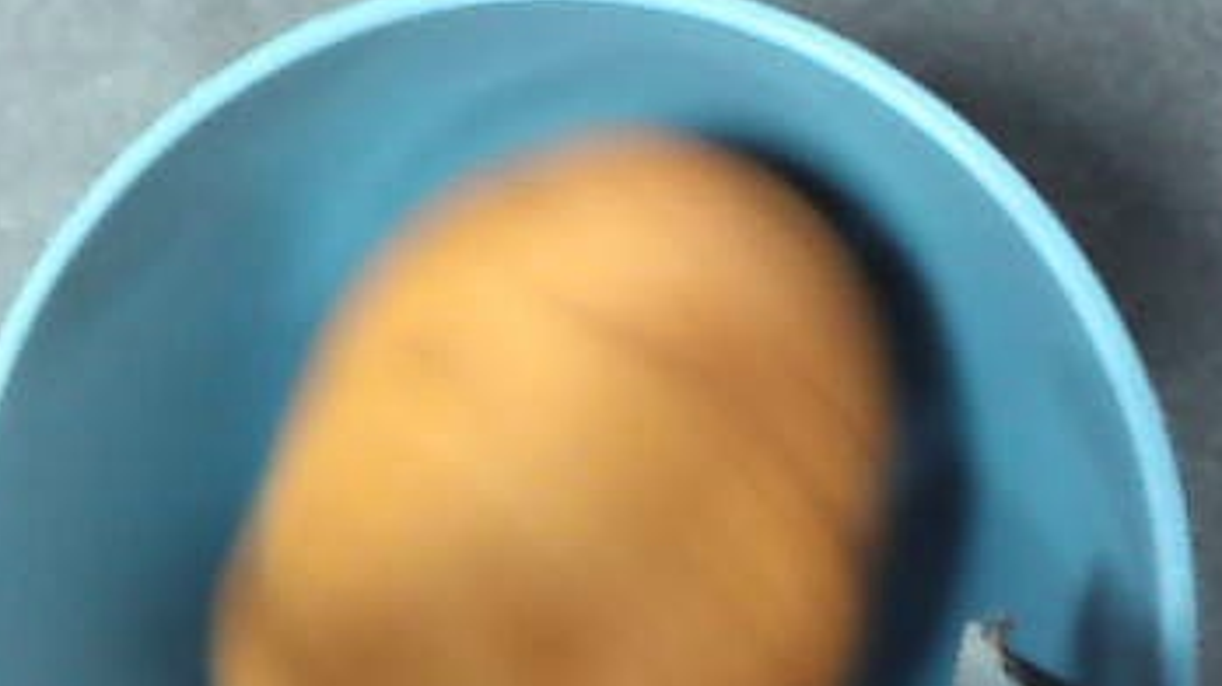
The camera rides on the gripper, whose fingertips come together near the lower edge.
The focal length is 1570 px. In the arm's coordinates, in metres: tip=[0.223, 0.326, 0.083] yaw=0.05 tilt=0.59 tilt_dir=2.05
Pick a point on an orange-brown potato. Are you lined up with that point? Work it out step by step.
Orange-brown potato: at (547, 586)
Going straight down, the gripper lands at: (491, 672)
Gap right in the picture ≈ 0.005 m
Gap up in the picture ≈ 0.008 m
Picture right, in the arm's axes = (cos(yaw), sin(yaw)) = (cos(0.05), sin(0.05)) = (0.999, 0.050)
Picture up, in the arm's axes = (-sin(yaw), cos(yaw)) = (-0.050, 0.999)
Move = gap right * picture right + gap up * picture up = 0.005 * (0.999, 0.050) + 0.008 * (-0.050, 0.999) = (0.005, 0.008) m
New position = tip + move = (0.223, 0.326) + (0.005, 0.008) = (0.228, 0.334) m
Length of the move = sqrt(0.005^2 + 0.008^2) = 0.009 m
Lined up (within 0.02 m)? 0.009 < 0.02, so yes
